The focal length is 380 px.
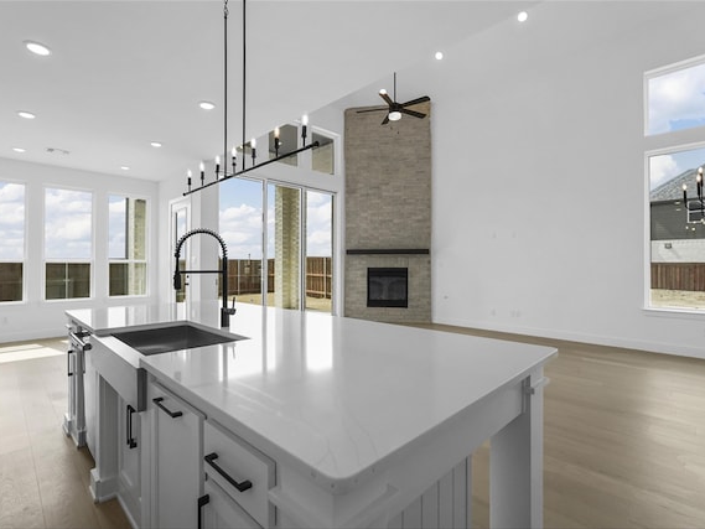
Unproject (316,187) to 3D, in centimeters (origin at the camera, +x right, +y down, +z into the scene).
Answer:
(-72, -151, 735)

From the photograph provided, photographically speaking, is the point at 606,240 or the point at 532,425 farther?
the point at 606,240

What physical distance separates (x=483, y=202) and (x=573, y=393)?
4234mm

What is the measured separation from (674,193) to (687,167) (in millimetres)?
363

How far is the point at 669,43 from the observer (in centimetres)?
524

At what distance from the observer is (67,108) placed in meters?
3.74

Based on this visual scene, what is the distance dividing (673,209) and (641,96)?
166 cm

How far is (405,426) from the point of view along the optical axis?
2.48ft

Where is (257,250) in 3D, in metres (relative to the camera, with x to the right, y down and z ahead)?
(-1.63, -0.23, 6.36)

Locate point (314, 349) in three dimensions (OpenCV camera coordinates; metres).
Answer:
(-0.14, 0.31, 1.38)

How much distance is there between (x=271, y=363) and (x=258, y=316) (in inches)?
42.0

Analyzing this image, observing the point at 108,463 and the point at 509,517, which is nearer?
the point at 509,517

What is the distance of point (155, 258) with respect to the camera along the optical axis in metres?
6.92

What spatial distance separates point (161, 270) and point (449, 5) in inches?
245

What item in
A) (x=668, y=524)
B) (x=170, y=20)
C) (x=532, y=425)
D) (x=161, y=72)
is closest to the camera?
(x=532, y=425)

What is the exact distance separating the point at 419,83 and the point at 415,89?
26 centimetres

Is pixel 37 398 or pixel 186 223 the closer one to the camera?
pixel 37 398

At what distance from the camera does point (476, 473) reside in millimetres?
2203

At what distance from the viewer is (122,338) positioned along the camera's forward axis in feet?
6.25

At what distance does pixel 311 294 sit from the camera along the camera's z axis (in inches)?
294

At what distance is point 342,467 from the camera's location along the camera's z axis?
60 cm

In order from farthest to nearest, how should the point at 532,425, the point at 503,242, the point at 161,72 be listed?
the point at 503,242
the point at 161,72
the point at 532,425

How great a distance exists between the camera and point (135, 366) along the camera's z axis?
49.7 inches
